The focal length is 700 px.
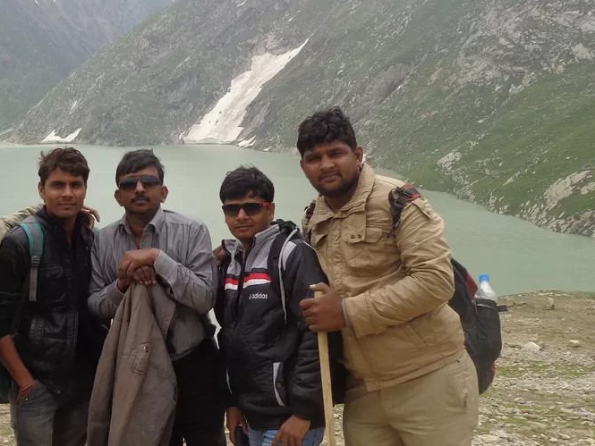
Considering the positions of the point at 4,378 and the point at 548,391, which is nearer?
the point at 4,378

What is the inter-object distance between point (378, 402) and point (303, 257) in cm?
97

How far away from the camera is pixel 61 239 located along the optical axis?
4.52 metres

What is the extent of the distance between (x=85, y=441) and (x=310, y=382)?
1820 millimetres

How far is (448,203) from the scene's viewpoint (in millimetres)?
57849

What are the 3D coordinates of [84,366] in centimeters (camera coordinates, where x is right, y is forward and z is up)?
(-148, 467, -100)

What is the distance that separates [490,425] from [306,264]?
26.1ft

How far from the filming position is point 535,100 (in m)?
74.7

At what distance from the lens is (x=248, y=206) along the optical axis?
14.8 feet

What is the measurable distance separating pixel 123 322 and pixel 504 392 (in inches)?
422

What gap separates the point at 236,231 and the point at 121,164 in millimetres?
886

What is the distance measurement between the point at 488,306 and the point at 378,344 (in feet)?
2.80

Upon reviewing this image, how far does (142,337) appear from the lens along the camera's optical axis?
14.0 ft

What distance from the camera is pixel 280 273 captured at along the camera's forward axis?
14.0 ft

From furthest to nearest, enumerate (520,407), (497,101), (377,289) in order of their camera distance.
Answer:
1. (497,101)
2. (520,407)
3. (377,289)

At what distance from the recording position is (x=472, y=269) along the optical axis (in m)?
32.0

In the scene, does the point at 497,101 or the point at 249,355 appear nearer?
the point at 249,355

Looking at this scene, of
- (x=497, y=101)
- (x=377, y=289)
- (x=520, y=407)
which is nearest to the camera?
(x=377, y=289)

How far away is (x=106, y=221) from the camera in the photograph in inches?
1596

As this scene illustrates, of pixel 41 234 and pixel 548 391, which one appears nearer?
pixel 41 234

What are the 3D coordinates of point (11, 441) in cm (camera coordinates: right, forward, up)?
(-431, 1000, -331)

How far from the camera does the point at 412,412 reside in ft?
13.6

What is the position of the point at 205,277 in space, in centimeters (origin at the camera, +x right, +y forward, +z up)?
(-60, 445, -35)
